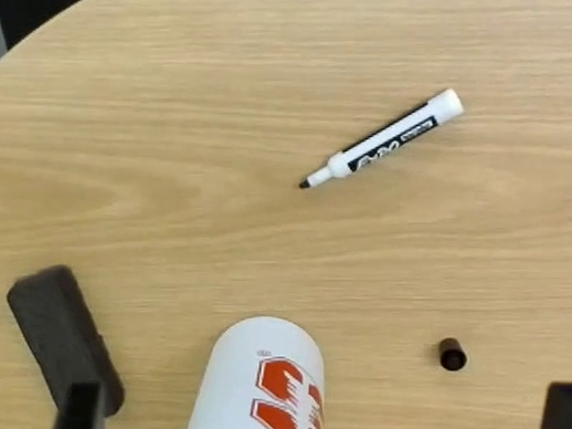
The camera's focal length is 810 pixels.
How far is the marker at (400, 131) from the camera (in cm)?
52.5
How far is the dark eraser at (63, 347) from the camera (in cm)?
64.3
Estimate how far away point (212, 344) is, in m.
0.644
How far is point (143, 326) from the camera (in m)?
0.649
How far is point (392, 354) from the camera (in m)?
0.620
